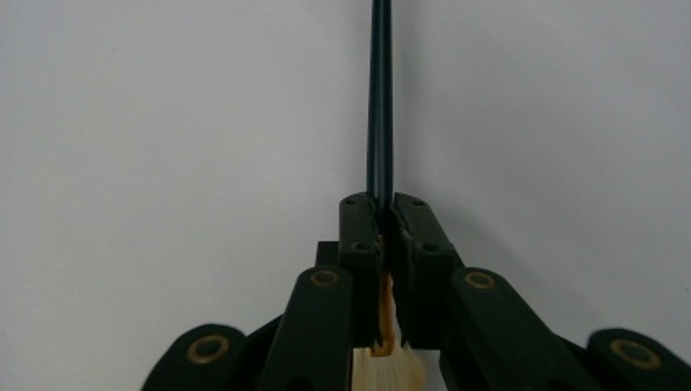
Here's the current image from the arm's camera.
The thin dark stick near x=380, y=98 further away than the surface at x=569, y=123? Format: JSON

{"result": false}

